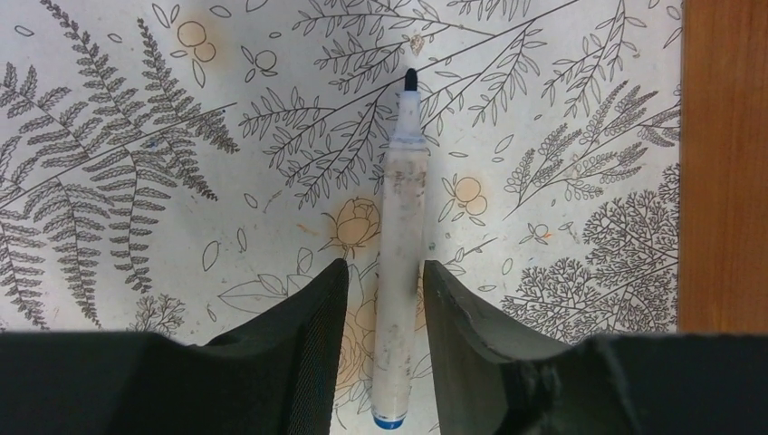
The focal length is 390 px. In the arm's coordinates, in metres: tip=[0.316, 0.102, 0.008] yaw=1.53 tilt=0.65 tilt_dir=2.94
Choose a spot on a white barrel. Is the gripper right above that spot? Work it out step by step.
White barrel: at (398, 256)
Where the gripper would land: (385, 270)
Error right in the picture ≈ 0.005 m
Error up in the picture ≈ 0.006 m
Picture right, in the arm's axes = (cos(yaw), sin(yaw)) = (cos(1.53), sin(1.53)) = (0.041, 0.999)
Picture up, in the arm's axes = (-sin(yaw), cos(yaw)) = (-0.999, 0.041)
Move = error right × picture right + error up × picture up = 0.005 × (0.041, 0.999) + 0.006 × (-0.999, 0.041) = (-0.006, 0.005) m
Target = tip + move = (0.316, 0.102) + (-0.006, 0.005) = (0.310, 0.107) m
Distance to move = √((-0.006)² + 0.005²) = 0.008 m
Lined up (within 0.02 m)? 0.008 < 0.02, so yes
